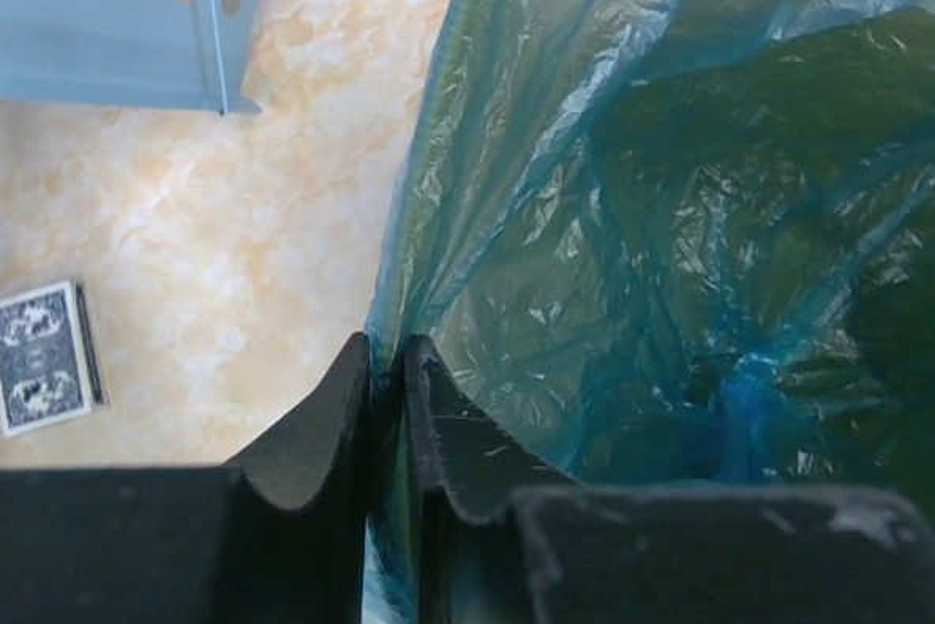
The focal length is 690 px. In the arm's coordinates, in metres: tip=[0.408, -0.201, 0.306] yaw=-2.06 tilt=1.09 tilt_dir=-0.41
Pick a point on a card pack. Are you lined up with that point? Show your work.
Card pack: pixel (41, 356)
Spot straight below the gripper: (390, 352)
Gap right in the image ~ -0.270 m
Gap up in the image ~ 0.023 m
Image right, in the arm's axes = (cos(yaw), sin(yaw)) = (cos(-2.06), sin(-2.06)) = (-0.470, -0.883)
Image up, in the arm's axes = (-sin(yaw), cos(yaw)) = (0.883, -0.470)
Move = gap right * image right + gap up * image up = -0.270 * (-0.470, -0.883) + 0.023 * (0.883, -0.470) = (0.147, 0.228) m
Target = tip + move = (0.408, -0.201) + (0.147, 0.228) = (0.555, 0.027) m
Length of the move = sqrt(0.147**2 + 0.228**2) = 0.271 m
Lined up (within 0.02 m)? 0.271 >= 0.02, so no
